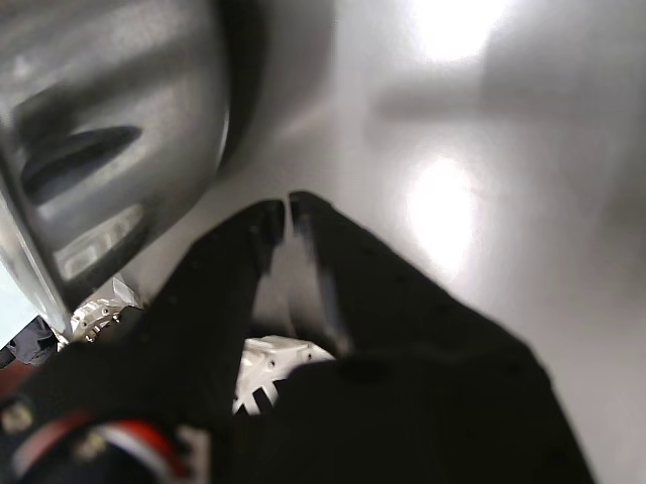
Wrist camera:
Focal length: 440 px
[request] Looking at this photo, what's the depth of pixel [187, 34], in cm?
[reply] Somewhere near 11.7 centimeters.
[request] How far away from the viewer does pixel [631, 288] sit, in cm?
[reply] Looks like 10.6 centimeters.
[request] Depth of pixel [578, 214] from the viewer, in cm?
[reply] The camera is 10.8 centimeters from pixel [578, 214].
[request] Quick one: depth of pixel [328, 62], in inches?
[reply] About 5.1 inches.
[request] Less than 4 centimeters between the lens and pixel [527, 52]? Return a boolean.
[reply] False
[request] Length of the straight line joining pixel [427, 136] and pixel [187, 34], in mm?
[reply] roughly 81 millimeters
